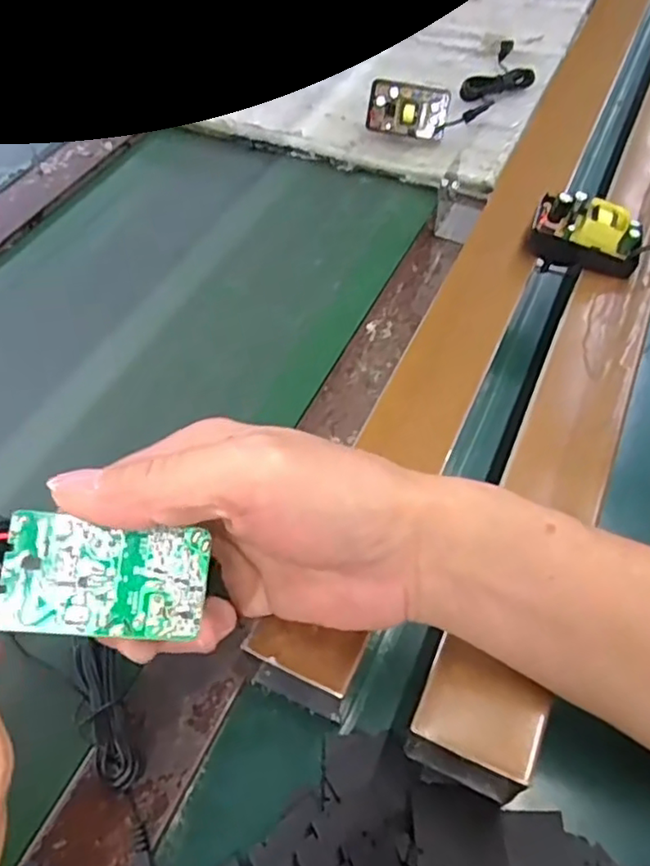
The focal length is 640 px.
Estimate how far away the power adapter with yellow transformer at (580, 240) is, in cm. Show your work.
Endpoints: (525, 237), (649, 248)
Actual span: about 8.2 cm
Span in the image = sqrt((649 - 525)^2 + (248 - 237)^2) = 124 px
Distance from the camera = focal length * actual span / span in the image = 640 * 8.2 / 124 = 42.3 cm
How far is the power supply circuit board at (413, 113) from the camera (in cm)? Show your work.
Endpoints: (368, 104), (447, 117)
Actual span: about 7.2 cm
Span in the image = sqrt((447 - 368)^2 + (117 - 104)^2) = 80 px
Distance from the camera = focal length * actual span / span in the image = 640 * 7.2 / 80 = 57.6 cm
